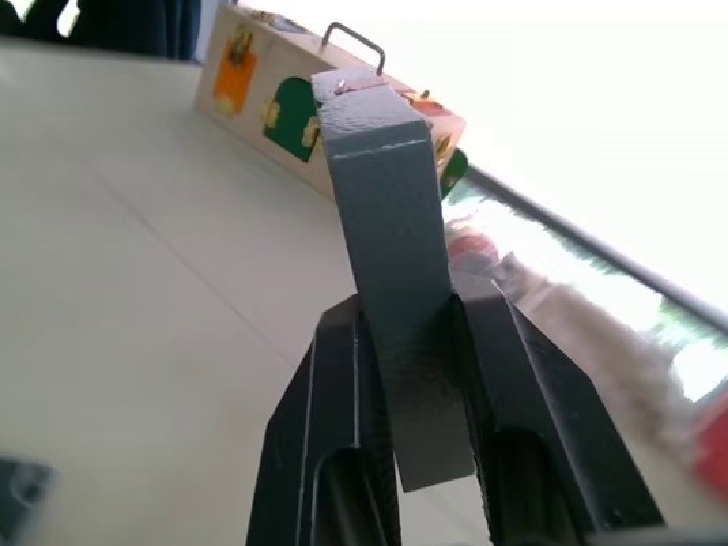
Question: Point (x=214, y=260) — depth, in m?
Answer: ~0.389 meters

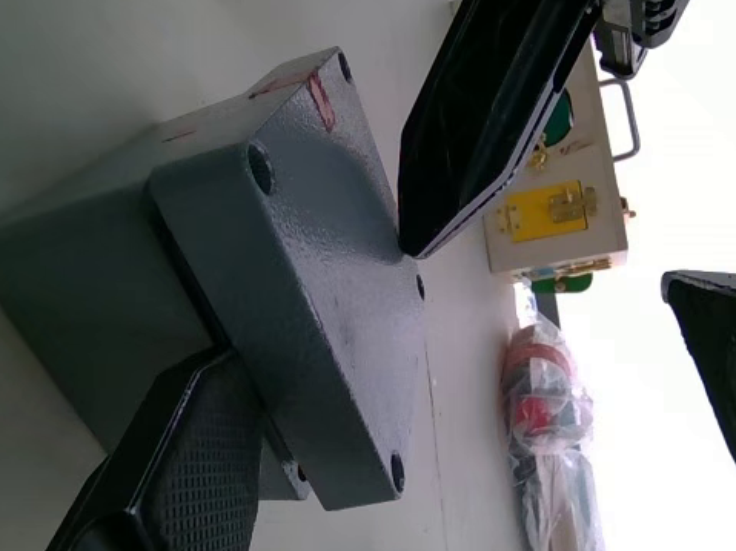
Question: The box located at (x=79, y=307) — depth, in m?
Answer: ~0.096 meters

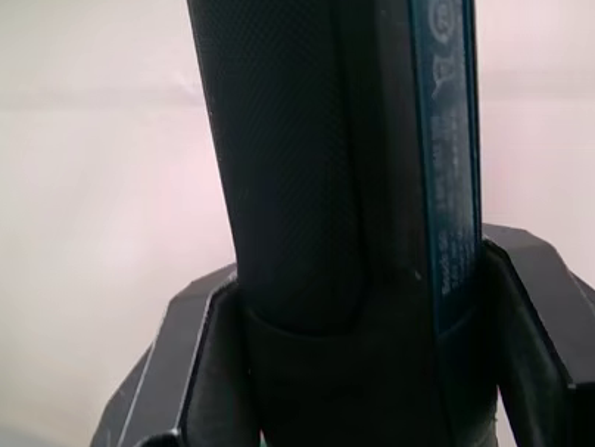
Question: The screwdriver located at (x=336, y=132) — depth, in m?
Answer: ~0.062 meters

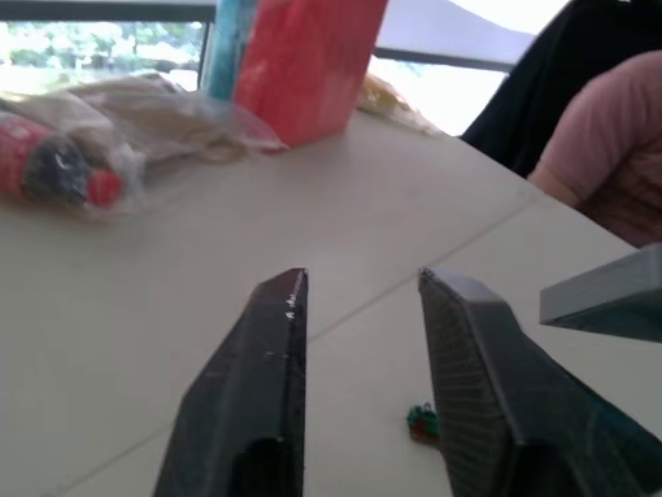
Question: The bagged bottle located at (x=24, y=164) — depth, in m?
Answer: ~0.378 meters

